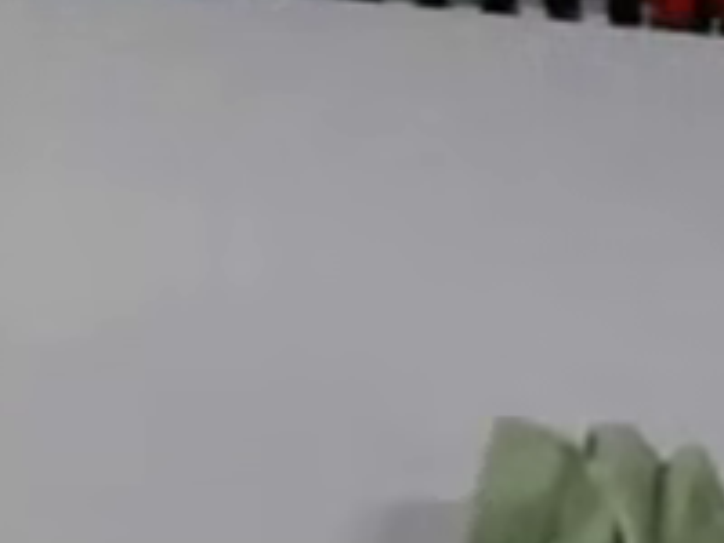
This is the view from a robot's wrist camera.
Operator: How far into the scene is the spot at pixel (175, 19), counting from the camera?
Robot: It's roughly 580 millimeters from the lens.
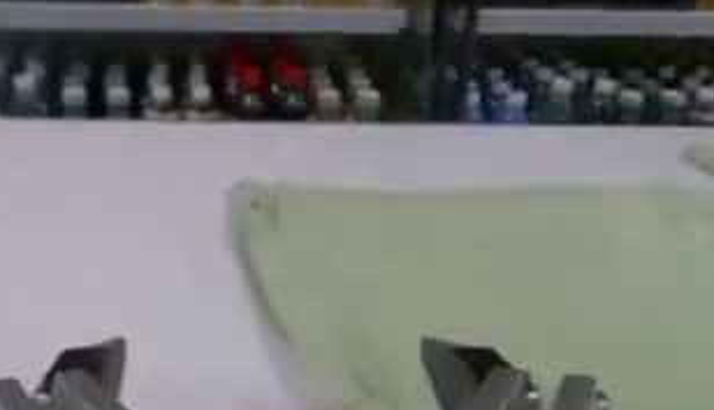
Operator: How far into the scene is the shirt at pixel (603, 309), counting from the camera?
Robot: It's roughly 418 millimeters from the lens.
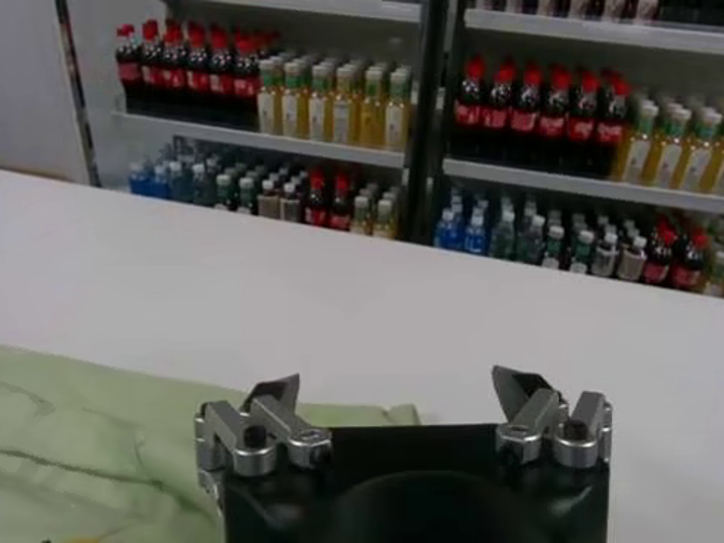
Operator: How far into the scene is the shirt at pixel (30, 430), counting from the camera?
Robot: It's roughly 362 millimeters from the lens.
